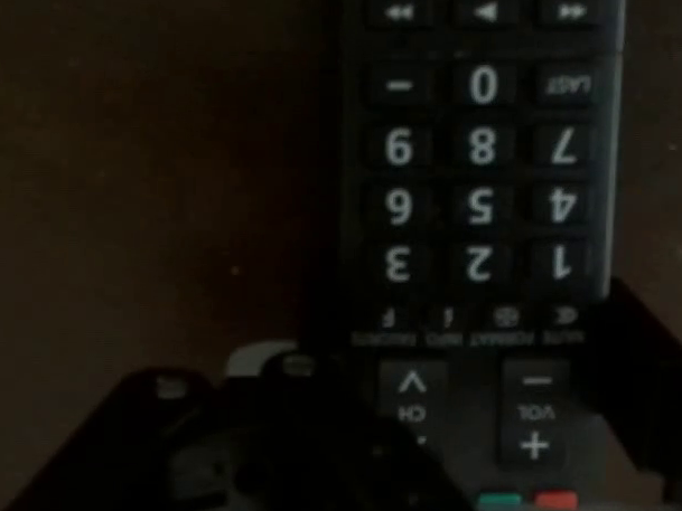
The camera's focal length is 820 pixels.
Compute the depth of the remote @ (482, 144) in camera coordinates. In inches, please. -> 5.6 in
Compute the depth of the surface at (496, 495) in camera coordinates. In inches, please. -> 6.2 in
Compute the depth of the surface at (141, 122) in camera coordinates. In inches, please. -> 6.7 in
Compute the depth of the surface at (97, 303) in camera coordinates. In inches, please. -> 7.0 in
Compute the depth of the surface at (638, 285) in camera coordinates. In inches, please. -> 7.4 in
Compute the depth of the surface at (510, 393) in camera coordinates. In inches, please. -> 6.0 in
